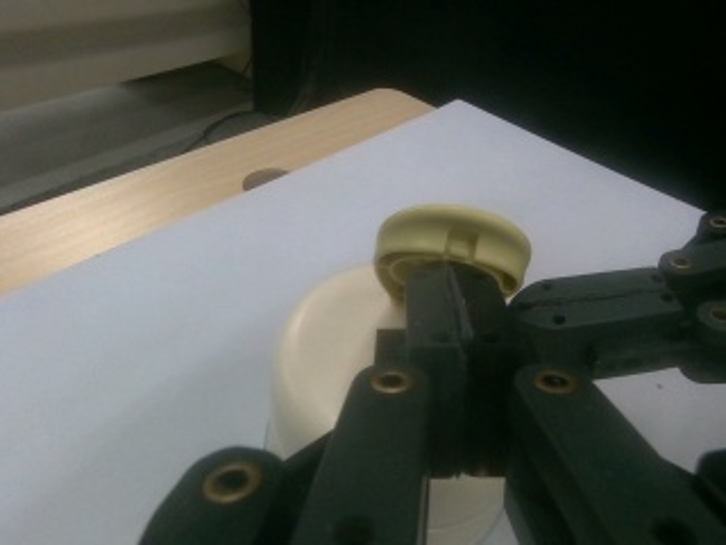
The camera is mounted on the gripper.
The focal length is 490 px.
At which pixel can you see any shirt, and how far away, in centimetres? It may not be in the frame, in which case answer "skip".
skip

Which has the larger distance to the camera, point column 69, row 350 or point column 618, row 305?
Point column 69, row 350

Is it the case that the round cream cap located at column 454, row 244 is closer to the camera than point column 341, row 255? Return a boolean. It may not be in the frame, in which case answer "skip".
True

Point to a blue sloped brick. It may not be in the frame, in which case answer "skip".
skip

